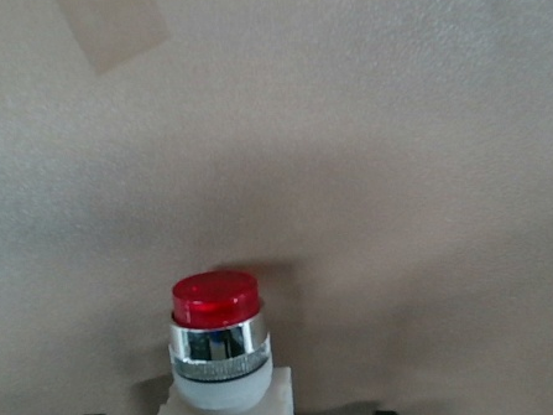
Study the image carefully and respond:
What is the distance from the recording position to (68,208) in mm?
138

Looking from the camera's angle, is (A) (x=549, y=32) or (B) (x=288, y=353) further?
(B) (x=288, y=353)

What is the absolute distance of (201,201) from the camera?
13.6 centimetres

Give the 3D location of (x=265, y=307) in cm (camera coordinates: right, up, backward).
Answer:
(-0.3, -3.0, -14.1)

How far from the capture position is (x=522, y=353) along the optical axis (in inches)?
5.50

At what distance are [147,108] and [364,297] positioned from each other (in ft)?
0.265

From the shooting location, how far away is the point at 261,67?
128mm

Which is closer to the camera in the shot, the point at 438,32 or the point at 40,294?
the point at 438,32

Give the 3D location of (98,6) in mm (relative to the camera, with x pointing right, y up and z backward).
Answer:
(-46, 52, -127)

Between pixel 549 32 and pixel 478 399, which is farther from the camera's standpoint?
pixel 478 399

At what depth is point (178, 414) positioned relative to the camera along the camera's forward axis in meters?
0.126

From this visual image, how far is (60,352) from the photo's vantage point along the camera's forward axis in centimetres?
14.8

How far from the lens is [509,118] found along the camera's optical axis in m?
0.127

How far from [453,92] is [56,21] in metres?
0.105

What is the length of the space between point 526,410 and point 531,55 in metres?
0.103

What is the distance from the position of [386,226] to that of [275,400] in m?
0.058

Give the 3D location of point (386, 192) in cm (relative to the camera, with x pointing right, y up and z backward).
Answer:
(3.0, 0.4, -13.3)

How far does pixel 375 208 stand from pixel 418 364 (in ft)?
0.165

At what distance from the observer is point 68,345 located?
5.80 inches

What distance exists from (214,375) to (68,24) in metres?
0.099

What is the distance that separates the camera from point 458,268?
0.136 m
